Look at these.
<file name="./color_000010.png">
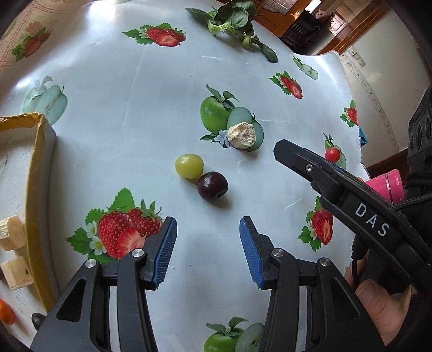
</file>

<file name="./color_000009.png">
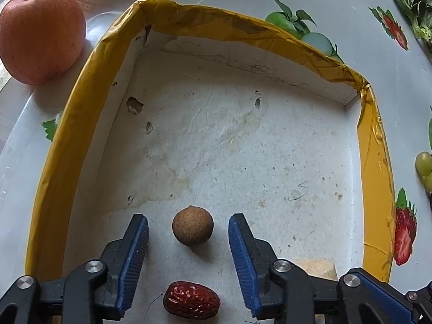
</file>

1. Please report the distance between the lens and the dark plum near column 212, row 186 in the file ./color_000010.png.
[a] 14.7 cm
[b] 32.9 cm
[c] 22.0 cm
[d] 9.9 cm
a
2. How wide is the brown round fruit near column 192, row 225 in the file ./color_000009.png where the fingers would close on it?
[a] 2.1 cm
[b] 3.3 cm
a
